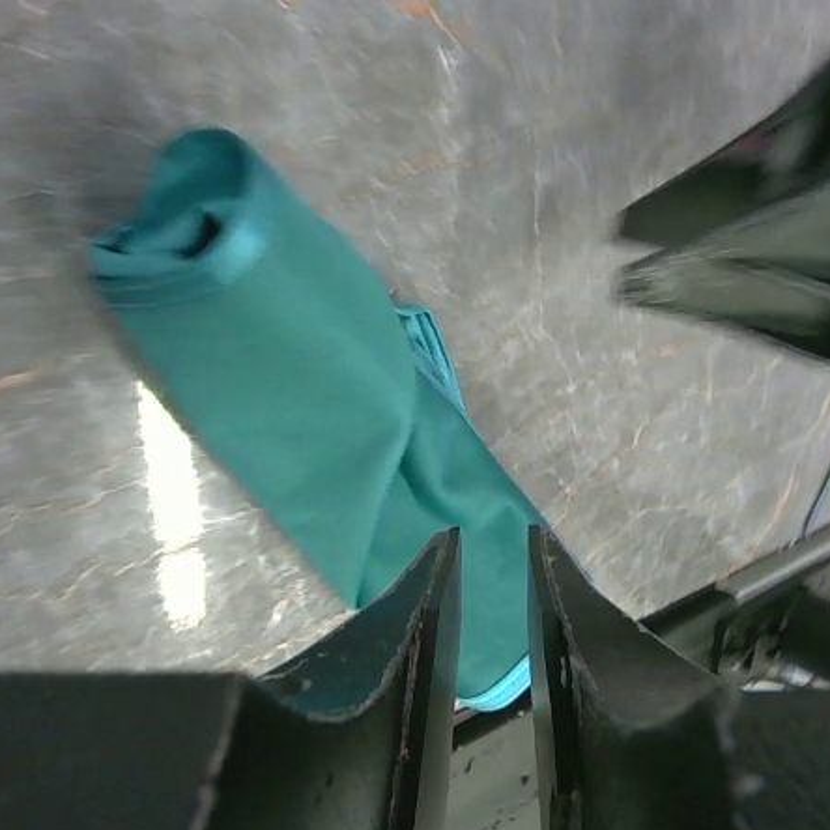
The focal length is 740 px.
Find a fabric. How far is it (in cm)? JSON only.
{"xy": [316, 387], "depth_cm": 20.4}
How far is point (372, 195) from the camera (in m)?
0.25
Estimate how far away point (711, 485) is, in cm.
46.3
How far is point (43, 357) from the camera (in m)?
0.20
